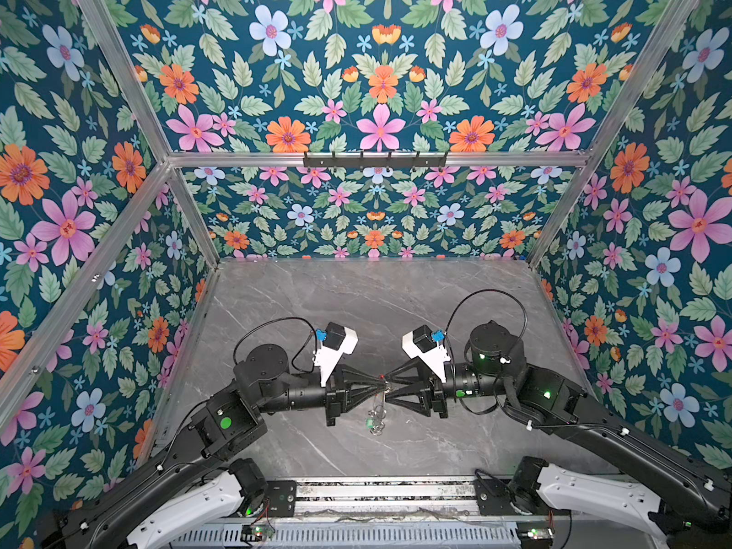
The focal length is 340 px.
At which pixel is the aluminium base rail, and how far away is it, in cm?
(426, 513), 73.7 cm
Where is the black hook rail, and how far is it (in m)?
(360, 160), 0.941 m
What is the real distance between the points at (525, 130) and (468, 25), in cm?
31.1
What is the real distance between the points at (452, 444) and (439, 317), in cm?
38.6
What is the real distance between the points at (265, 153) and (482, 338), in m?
0.784
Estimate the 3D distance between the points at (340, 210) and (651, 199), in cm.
81.3
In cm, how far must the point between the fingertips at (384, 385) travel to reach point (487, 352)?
17.6
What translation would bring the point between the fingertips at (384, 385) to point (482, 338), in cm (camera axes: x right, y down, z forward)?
14.1, -8.6, -5.9
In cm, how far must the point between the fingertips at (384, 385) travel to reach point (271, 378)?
19.5
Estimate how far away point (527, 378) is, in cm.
51.6
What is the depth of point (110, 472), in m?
0.769
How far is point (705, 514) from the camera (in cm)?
40.1
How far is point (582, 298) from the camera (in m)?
1.020
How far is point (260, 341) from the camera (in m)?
1.020
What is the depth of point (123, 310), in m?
0.807
